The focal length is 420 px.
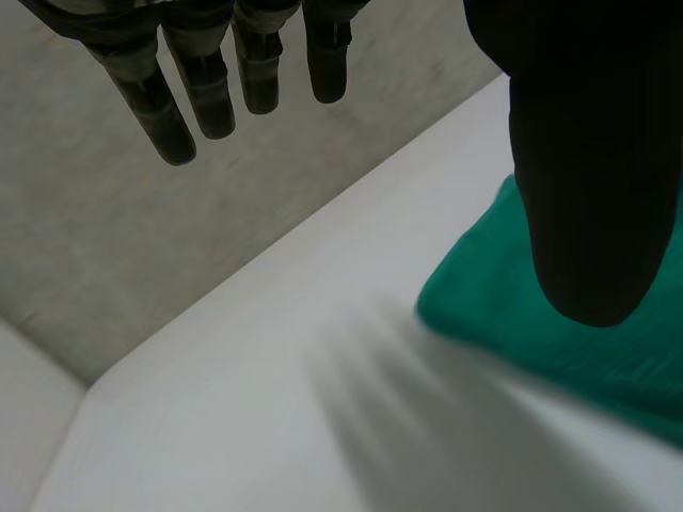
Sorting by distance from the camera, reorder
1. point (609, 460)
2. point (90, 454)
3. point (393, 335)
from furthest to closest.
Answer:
point (90, 454) → point (393, 335) → point (609, 460)

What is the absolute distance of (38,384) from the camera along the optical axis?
1.934 feet

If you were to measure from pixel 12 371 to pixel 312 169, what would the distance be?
51.7 cm

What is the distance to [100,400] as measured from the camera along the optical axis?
590 mm

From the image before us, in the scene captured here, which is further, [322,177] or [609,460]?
[322,177]

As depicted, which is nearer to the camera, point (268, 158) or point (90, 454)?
point (90, 454)

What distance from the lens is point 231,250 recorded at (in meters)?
0.691

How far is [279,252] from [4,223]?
1.273 ft

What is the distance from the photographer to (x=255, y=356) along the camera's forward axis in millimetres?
429

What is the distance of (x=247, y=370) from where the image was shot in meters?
0.417

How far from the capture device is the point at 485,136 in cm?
56.1

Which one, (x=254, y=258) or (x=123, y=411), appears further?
(x=254, y=258)

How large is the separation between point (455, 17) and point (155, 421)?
2.419ft

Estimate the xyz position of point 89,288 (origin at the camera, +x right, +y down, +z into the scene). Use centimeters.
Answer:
(-39.3, 4.5, 64.5)

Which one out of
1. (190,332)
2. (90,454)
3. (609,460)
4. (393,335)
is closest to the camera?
(609,460)

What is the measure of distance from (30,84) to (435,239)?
0.568 metres

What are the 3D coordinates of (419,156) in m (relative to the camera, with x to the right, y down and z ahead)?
(0.118, -0.158, 0.641)

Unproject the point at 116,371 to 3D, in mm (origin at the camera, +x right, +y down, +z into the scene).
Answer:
(-354, 176, 653)

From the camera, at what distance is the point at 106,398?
1.923 ft

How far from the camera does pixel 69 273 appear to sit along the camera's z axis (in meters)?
0.631

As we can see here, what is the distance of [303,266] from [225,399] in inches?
8.14

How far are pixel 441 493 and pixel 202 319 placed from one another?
0.475 metres

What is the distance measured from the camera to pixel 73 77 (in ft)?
1.853
